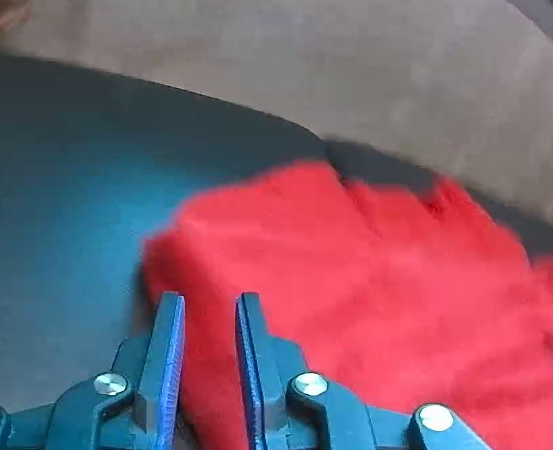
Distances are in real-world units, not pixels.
The vector from point (432, 32) to point (465, 9) has a length of 0.070 m.
Of the two, point (367, 109) and point (11, 142), the farther is point (367, 109).
From point (128, 362) to point (11, 142) it is 0.255 m.
The actual distance between point (316, 444) and point (140, 346) is close to 0.049 m.
Comparing point (128, 362) and point (432, 32), the smaller distance from the camera belongs to point (128, 362).
